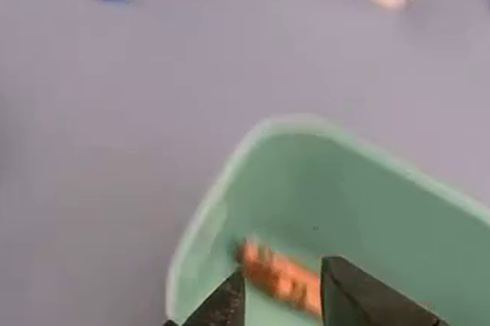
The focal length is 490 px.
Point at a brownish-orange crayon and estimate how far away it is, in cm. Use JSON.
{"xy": [280, 277], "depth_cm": 18.8}
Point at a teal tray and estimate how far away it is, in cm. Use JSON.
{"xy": [314, 196], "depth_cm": 18.2}
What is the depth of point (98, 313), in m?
0.166
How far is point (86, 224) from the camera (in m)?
0.185
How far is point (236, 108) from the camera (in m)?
0.256
